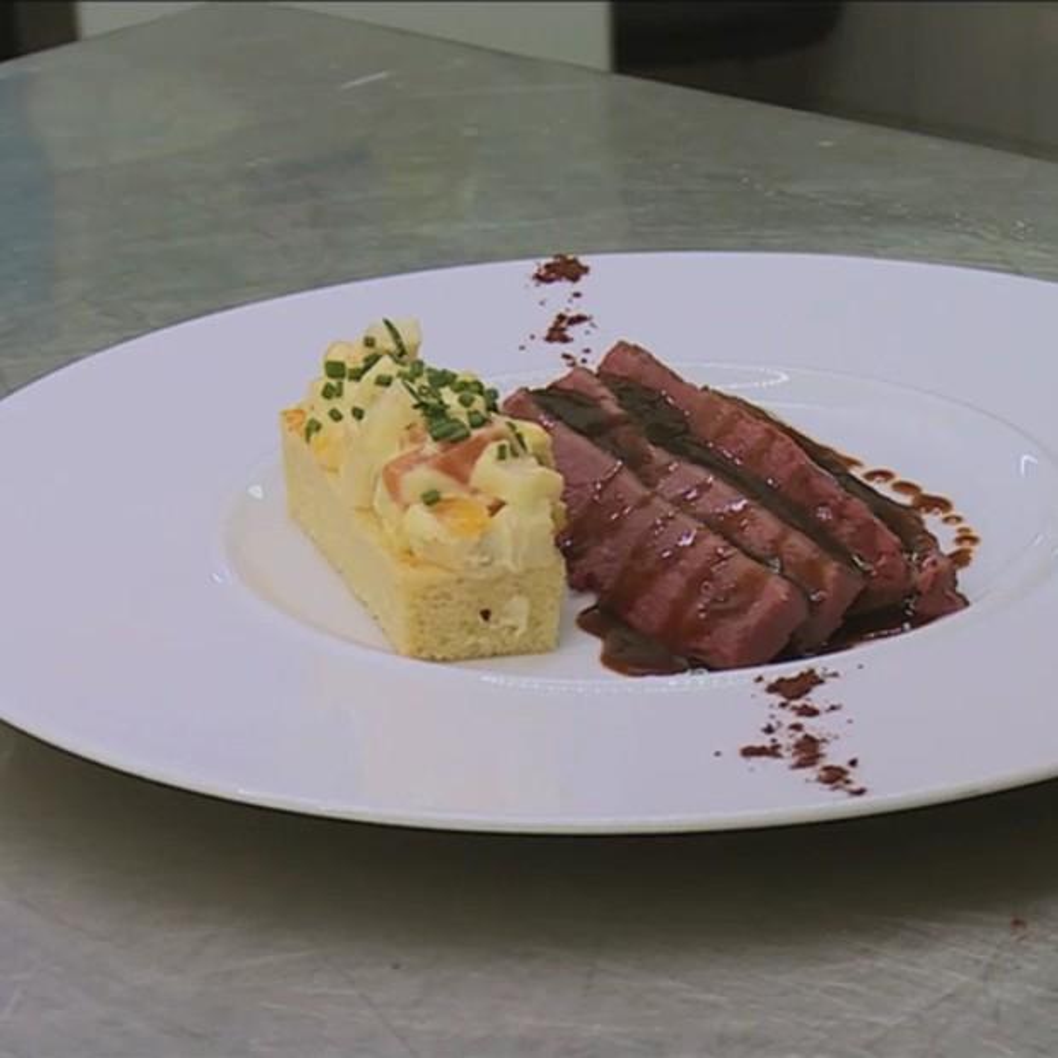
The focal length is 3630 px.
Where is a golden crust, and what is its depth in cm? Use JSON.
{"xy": [415, 582], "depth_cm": 78.1}
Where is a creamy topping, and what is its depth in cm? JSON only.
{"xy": [430, 453], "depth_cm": 80.1}
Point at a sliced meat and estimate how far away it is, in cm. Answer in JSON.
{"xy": [712, 504], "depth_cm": 82.3}
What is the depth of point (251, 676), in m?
0.757
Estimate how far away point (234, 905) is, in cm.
72.1
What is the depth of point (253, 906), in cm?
72.0
